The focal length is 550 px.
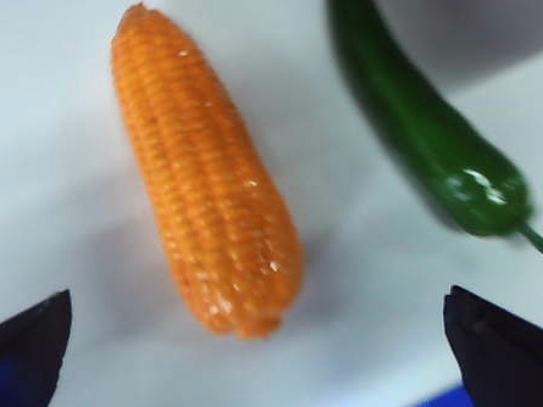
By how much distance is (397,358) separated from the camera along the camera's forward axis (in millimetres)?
237

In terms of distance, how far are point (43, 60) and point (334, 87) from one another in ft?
0.433

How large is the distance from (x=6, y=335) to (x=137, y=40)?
0.128m

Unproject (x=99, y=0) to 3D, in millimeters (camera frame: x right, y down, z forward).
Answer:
(-79, -94, 253)

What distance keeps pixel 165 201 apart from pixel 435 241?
4.85 inches

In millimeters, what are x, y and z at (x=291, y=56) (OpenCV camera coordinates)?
(9, -68, 253)

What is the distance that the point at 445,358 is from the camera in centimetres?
23.8

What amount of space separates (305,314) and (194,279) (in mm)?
74

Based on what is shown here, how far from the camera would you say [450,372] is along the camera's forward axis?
23.7 cm

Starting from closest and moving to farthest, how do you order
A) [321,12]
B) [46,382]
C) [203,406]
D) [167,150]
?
[46,382]
[167,150]
[203,406]
[321,12]

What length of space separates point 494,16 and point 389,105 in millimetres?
82

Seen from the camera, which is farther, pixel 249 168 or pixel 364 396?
pixel 364 396

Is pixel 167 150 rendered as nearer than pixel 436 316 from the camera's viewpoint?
Yes

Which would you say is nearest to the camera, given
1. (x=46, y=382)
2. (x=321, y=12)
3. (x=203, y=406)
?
(x=46, y=382)

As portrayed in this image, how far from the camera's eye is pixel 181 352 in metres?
0.229

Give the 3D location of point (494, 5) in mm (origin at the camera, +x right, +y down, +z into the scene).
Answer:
(103, -92, 259)

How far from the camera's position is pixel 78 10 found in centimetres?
25.2

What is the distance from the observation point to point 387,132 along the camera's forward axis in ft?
0.752

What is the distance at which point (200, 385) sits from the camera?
22.9cm

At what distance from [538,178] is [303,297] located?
0.117 meters

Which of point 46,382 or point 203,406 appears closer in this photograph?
point 46,382

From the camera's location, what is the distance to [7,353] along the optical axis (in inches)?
3.99

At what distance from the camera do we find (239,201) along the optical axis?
0.180 m
